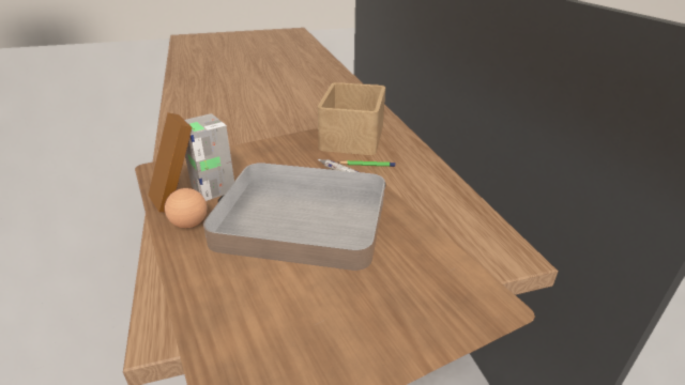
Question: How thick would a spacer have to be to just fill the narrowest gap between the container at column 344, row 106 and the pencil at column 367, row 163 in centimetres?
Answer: 4 cm

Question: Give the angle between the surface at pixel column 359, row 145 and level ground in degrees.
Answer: 90 deg

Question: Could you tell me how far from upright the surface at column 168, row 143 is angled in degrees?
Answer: 24 deg

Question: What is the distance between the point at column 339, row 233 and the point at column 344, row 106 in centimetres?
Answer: 40 cm

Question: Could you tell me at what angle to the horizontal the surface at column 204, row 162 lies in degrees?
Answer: 90 deg

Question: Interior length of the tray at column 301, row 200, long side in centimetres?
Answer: 23 cm

